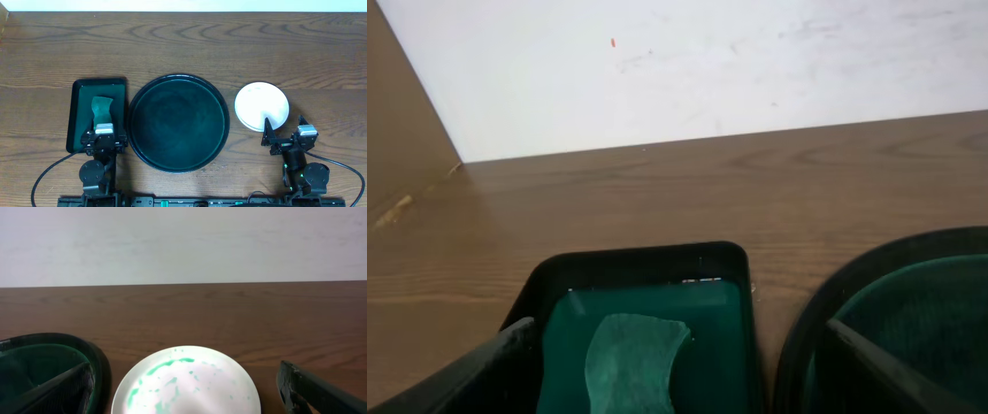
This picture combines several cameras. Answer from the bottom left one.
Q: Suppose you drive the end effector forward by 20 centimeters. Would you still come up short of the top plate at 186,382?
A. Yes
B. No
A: B
